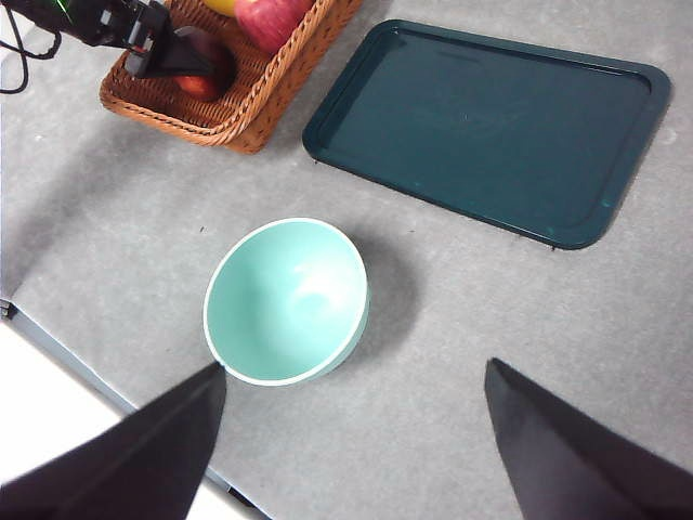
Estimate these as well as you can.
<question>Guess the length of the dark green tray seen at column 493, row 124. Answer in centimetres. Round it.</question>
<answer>~27cm.</answer>
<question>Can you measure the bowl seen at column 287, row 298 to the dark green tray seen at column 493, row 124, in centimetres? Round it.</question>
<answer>~22cm.</answer>
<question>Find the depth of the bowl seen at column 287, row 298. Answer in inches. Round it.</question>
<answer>~15in.</answer>
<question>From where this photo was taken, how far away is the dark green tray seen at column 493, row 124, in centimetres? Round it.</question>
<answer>~40cm.</answer>
